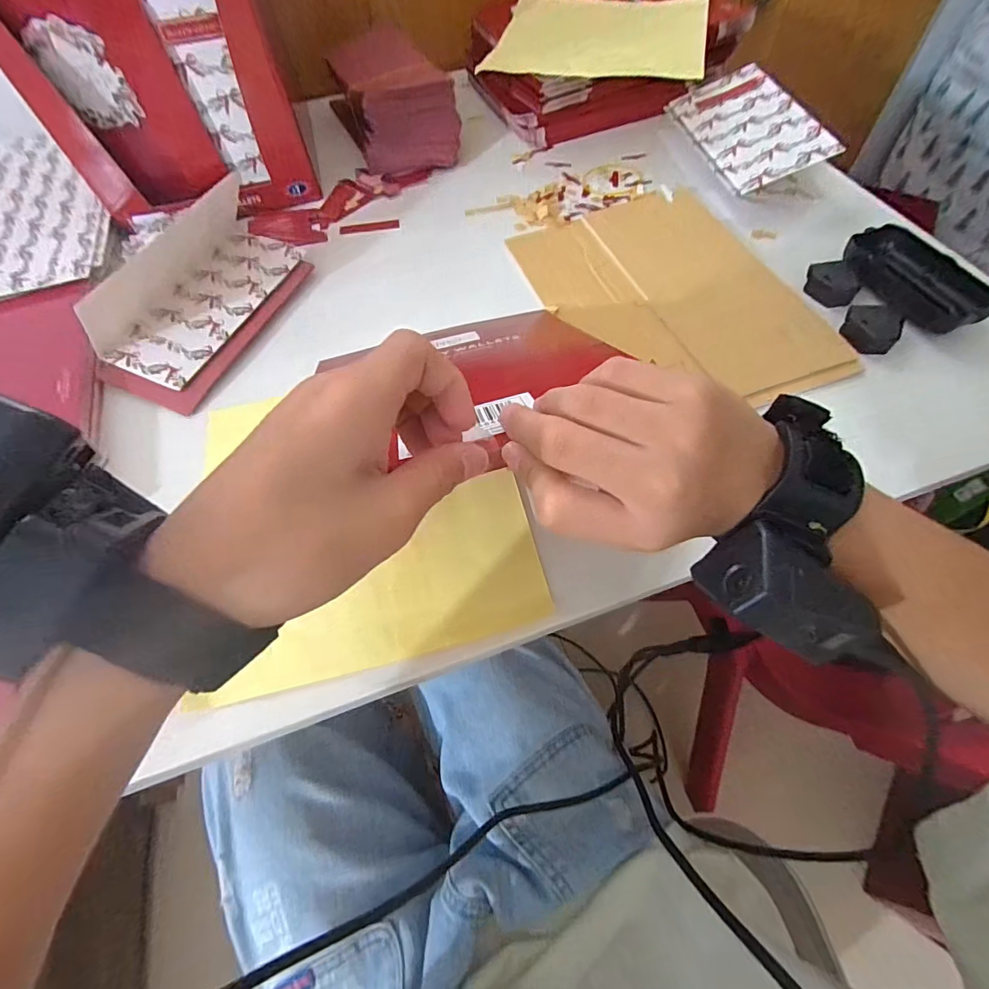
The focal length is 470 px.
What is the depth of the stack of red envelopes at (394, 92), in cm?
52.4
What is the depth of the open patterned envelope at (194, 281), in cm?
39.5
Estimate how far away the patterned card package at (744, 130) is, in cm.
45.6
